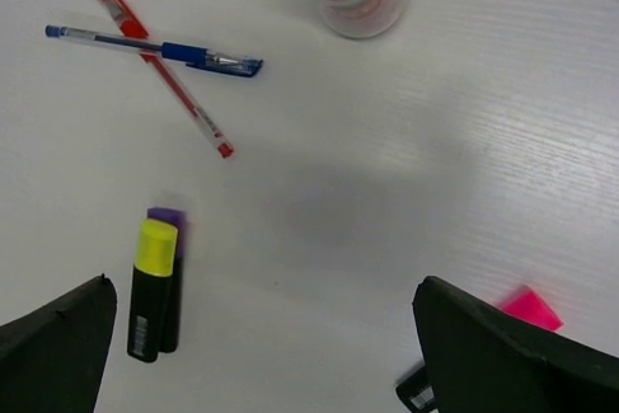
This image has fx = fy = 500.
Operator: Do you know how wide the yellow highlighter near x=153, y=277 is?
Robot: approximately 26 mm
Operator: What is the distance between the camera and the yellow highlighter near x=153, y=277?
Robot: approximately 329 mm
